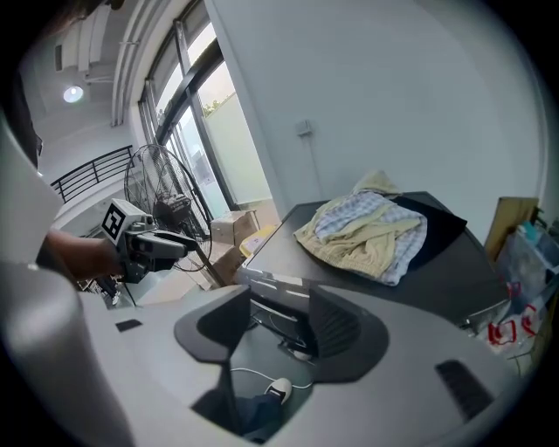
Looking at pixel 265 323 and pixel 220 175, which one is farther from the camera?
pixel 220 175

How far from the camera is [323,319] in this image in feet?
0.259

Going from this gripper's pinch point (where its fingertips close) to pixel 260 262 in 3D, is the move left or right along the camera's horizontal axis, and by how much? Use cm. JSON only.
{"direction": "left", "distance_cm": 4.5}

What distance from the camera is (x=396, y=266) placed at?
180 mm

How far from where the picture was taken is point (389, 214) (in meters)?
0.263

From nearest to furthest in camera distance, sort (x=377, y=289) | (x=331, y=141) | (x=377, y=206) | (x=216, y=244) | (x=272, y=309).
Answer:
1. (x=377, y=289)
2. (x=272, y=309)
3. (x=377, y=206)
4. (x=331, y=141)
5. (x=216, y=244)

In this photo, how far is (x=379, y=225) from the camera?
0.844 ft

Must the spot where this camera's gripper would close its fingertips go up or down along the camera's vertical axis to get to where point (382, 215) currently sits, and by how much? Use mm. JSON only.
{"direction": "up", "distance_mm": 70}

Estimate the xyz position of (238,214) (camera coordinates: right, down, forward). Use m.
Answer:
(-0.486, -0.091, 1.500)

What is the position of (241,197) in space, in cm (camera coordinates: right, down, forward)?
(-53.3, -34.1, 178.7)

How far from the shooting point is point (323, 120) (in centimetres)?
61.7

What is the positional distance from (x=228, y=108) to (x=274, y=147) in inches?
38.82

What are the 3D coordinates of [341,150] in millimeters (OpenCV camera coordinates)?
(352, -405, 655)

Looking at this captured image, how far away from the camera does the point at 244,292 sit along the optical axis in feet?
0.282

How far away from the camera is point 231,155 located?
1478mm

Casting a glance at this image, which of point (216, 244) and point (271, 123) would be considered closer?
point (271, 123)

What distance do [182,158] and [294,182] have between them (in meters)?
2.352

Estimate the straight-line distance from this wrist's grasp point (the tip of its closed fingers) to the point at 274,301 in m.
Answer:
0.156

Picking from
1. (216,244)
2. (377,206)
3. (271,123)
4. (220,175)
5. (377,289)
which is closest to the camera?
(377,289)

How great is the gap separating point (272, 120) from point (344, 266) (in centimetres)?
92.8

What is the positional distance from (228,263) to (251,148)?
48.02 inches

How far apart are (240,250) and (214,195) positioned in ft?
4.442

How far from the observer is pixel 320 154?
28.55 inches

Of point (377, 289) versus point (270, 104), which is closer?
point (377, 289)

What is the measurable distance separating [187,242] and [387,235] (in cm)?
43.8

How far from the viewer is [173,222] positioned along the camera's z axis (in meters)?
0.658

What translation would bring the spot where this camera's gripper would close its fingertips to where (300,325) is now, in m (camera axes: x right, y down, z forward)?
(0.043, 0.122, 0.083)
